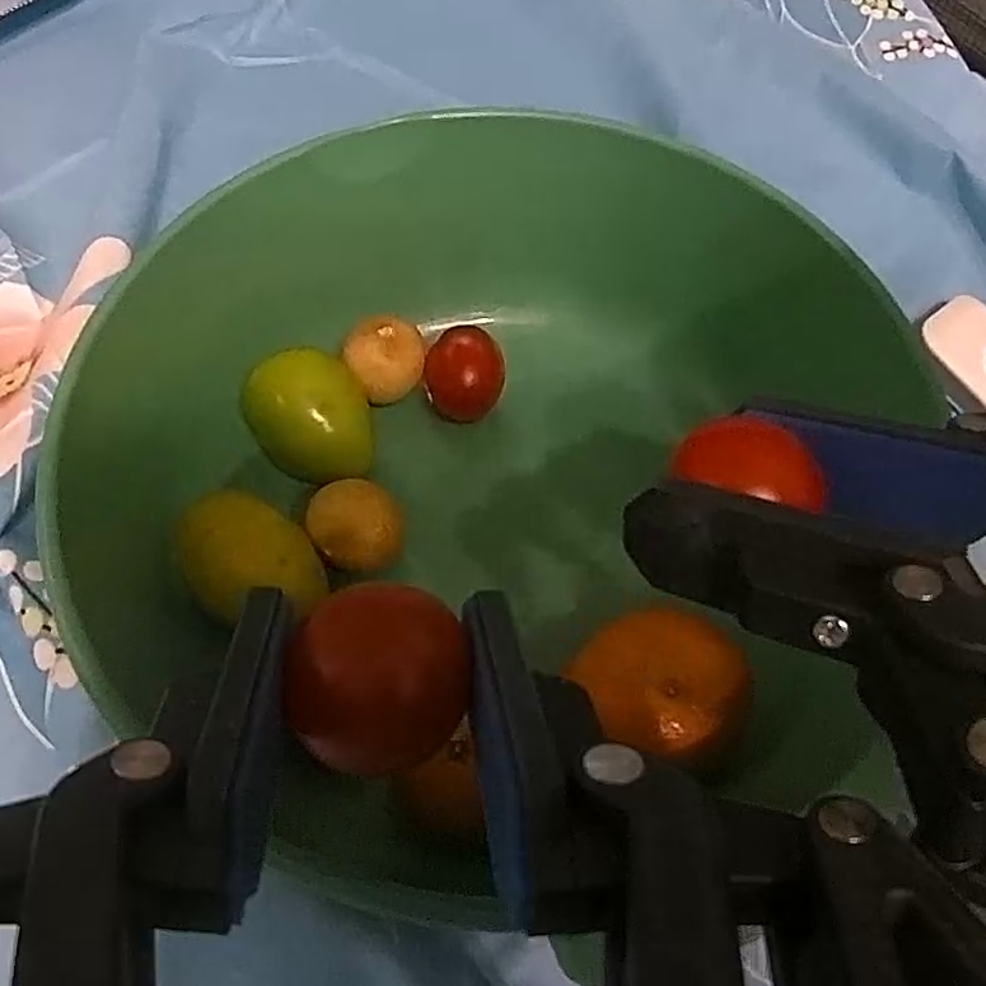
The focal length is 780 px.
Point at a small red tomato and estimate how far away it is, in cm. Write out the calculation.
Location: (463, 372)
Opposite edges: (464, 325), (464, 424)
Span in pixels = 424 - 325 = 99 px
Actual span ≈ 3.0 cm
Distance from the camera = focal length * actual span / span in pixels = 780 * 3.0 / 99 = 23.6 cm
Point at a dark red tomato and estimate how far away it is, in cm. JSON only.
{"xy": [379, 692], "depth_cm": 9.9}
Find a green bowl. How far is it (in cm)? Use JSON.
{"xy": [639, 196], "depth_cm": 21.4}
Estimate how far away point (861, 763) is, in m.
0.106
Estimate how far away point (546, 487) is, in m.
0.226
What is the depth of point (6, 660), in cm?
20.0
